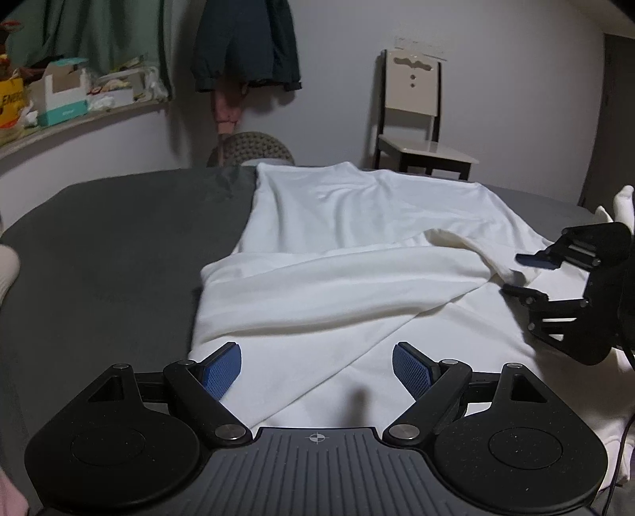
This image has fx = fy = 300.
the shirt seen at 357,254 camera distance: 27.3 centimetres.
the cluttered shelf seen at 79,118 distance from lens: 49.6 centimetres.
camera-to-spot at 249,382 distance: 17.1 centimetres.
camera-to-chair seen at 417,115 distance: 144.3 centimetres.
